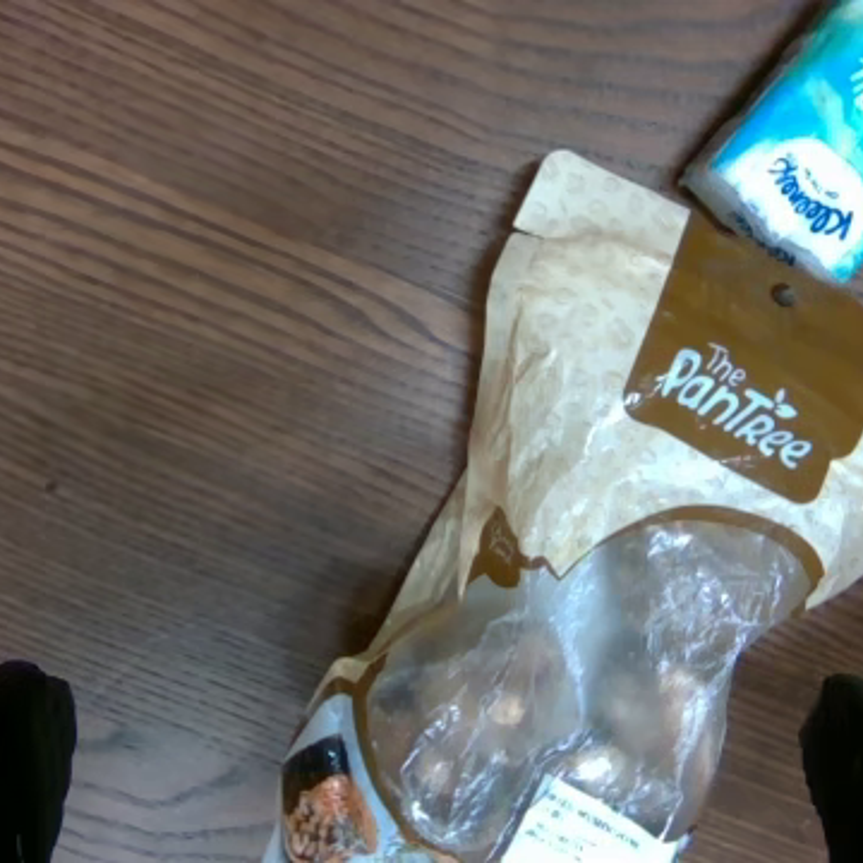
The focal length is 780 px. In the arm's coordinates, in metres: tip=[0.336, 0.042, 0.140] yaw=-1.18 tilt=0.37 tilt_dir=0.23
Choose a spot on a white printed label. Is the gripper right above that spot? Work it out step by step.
White printed label: pixel (569, 813)
Spot straight below the gripper: (398, 500)
Offset right in the image ≈ 0.047 m
Offset up in the image ≈ -0.081 m
Image right, in the arm's axes = (cos(yaw), sin(yaw)) = (cos(-1.18), sin(-1.18)) = (0.381, -0.925)
Image up, in the arm's axes = (-sin(yaw), cos(yaw)) = (0.925, 0.381)
Move = offset right × image right + offset up × image up = 0.047 × (0.381, -0.925) + (-0.081) × (0.925, 0.381) = (-0.057, -0.074) m
New position = tip + move = (0.336, 0.042) + (-0.057, -0.074) = (0.279, -0.032) m
Distance to move = √((-0.057)² + (-0.074)²) = 0.093 m
Lined up (within 0.02 m)? 0.093 ≥ 0.02, so no
